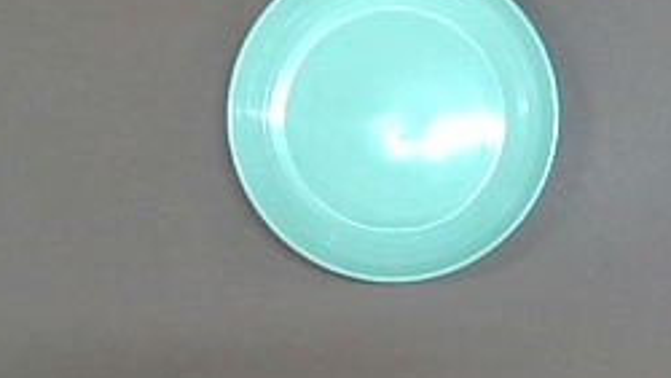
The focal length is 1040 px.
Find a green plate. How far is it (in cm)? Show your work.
Pixel: (393, 89)
Edge pixels: (229, 116), (556, 116)
Apparent size = 556 - 229 = 327 px
Real size ≈ 19.6 cm
Distance from the camera = focal length * real size / apparent size = 1040 * 19.6 / 327 = 62.3 cm
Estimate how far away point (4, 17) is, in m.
0.641
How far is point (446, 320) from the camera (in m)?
0.649
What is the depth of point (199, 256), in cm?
64.8
